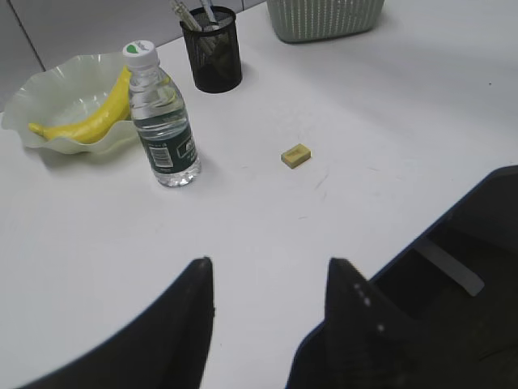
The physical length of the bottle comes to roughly 170 millimetres.
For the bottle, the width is 58 millimetres.
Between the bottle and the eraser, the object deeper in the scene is the eraser.
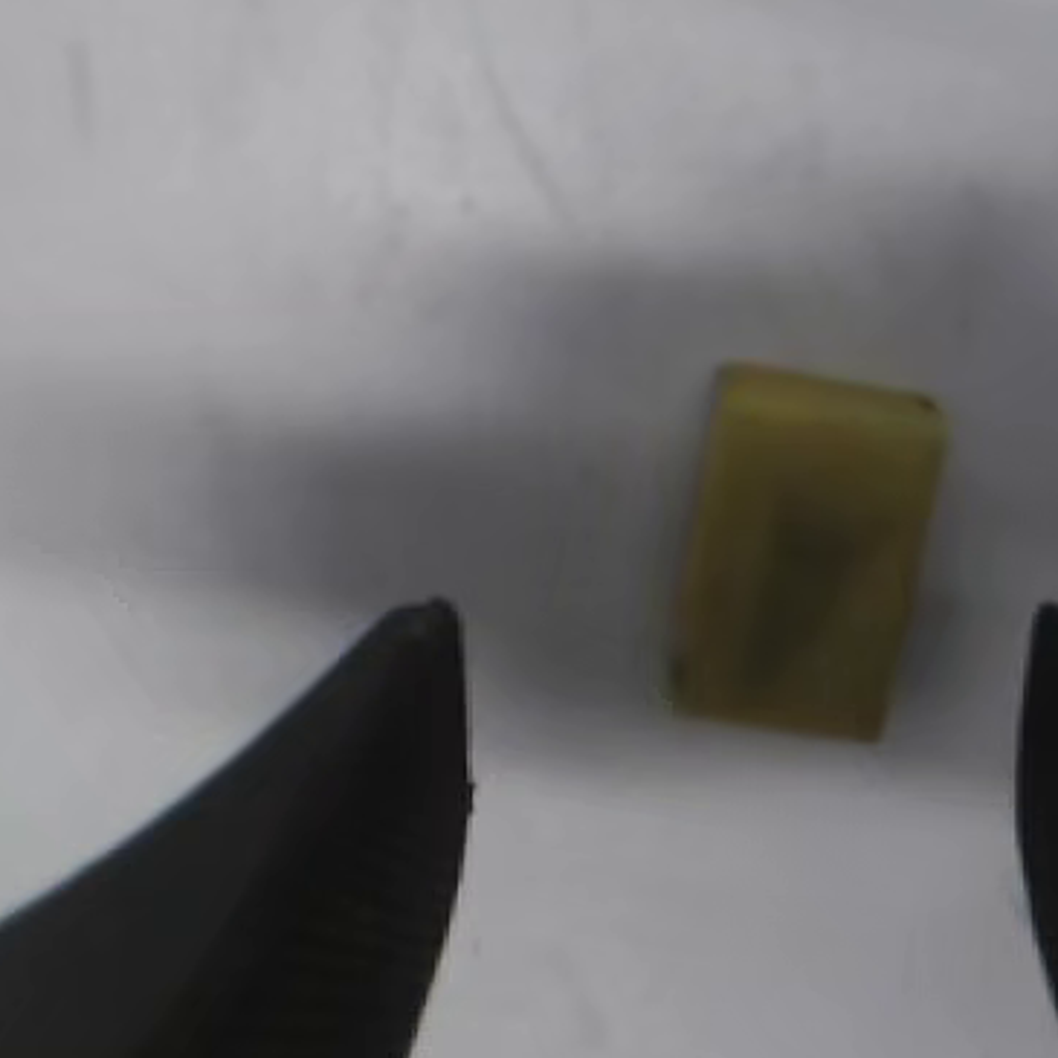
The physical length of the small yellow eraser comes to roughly 33 millimetres.
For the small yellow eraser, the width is 21 millimetres.
